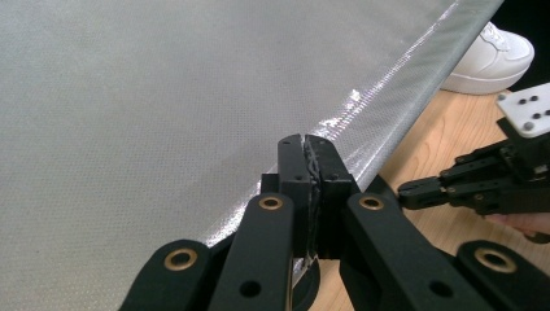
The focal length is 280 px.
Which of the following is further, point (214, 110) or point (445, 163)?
point (445, 163)

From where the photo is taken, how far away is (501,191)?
235 mm

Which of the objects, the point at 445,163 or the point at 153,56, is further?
the point at 445,163

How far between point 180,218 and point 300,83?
4.04 inches

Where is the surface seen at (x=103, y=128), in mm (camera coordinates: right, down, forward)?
(-82, -13, 134)

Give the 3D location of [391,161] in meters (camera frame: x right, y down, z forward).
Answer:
(0.149, 0.007, 0.361)

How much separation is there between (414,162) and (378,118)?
0.879ft

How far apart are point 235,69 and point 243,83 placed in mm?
12

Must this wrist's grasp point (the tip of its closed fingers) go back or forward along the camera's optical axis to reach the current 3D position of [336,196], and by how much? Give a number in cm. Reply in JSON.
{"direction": "back", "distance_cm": 3.4}

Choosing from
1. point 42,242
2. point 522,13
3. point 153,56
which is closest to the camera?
point 42,242

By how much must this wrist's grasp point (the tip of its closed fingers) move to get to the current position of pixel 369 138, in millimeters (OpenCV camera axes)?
(29, -9, 4)

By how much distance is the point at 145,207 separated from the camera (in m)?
0.115

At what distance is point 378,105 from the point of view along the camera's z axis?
13.9 cm

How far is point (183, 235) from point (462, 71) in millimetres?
463

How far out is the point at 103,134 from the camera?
132mm

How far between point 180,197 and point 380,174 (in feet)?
0.932

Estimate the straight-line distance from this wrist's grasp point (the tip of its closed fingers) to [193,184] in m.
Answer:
0.050

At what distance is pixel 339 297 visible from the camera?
0.883ft

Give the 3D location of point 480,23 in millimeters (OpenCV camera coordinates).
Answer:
(134, -86, 183)

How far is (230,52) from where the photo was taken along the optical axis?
175 millimetres

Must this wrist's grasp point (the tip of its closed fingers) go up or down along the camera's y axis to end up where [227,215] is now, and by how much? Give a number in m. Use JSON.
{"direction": "down", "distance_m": 0.024}

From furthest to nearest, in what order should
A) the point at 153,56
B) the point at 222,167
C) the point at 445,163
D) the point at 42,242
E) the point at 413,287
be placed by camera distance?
the point at 445,163, the point at 153,56, the point at 222,167, the point at 42,242, the point at 413,287

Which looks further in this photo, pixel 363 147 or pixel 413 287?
pixel 363 147

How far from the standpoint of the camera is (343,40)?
185 mm

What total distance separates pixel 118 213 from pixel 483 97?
0.534 m

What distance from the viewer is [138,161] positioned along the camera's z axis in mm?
127

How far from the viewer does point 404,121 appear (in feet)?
0.433
